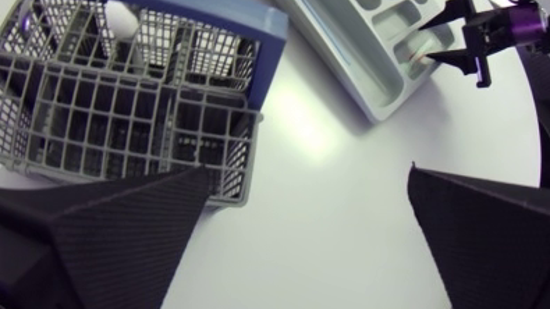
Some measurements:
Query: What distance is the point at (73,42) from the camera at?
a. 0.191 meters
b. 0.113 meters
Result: a
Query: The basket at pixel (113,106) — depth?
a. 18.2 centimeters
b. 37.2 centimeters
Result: a
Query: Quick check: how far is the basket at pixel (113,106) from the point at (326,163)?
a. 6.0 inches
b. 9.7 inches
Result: b
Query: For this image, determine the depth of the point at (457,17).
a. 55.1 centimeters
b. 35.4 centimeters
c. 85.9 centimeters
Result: b
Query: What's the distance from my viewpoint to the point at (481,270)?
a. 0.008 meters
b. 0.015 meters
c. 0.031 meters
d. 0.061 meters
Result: d
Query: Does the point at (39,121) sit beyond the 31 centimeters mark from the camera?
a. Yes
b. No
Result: b
